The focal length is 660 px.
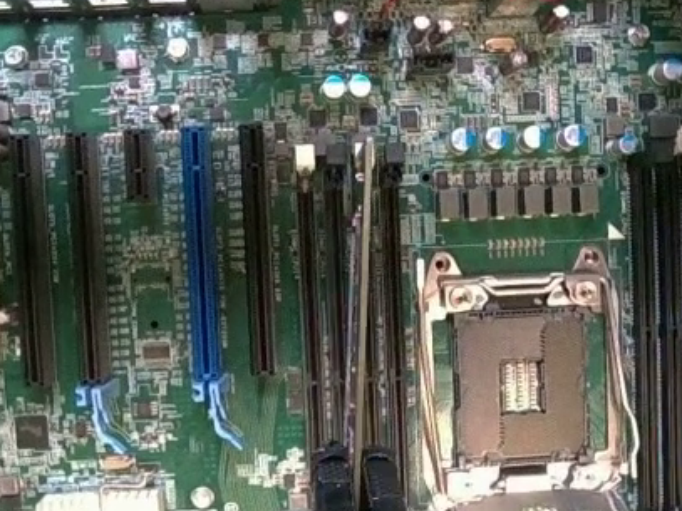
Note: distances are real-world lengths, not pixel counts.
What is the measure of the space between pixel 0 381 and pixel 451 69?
203 mm

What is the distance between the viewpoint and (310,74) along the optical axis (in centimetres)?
24.6

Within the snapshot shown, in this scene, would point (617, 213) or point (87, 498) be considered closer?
point (87, 498)

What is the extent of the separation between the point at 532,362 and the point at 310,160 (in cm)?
11.3

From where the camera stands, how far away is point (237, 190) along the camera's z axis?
0.797 ft

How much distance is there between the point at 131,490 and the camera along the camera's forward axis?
236 millimetres

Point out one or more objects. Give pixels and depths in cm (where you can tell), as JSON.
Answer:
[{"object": "ram", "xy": [362, 295]}, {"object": "empty CPU socket", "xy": [518, 381], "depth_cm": 25.0}]

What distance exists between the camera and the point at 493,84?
0.828 feet

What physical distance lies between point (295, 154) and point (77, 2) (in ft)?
0.305

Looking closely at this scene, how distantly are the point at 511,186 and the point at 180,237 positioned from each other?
0.123 m

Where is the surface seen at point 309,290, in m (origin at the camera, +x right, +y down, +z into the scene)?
(-0.012, 0.013, 0.243)

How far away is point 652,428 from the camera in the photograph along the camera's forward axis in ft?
0.829

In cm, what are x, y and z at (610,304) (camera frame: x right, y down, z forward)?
(10.0, 1.8, 25.1)

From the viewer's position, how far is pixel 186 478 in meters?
0.240

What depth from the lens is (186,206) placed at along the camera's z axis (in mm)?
233

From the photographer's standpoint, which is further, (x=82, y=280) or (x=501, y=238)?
(x=501, y=238)

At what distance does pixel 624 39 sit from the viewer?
10.14 inches

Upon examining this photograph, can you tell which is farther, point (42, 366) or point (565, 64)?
point (565, 64)
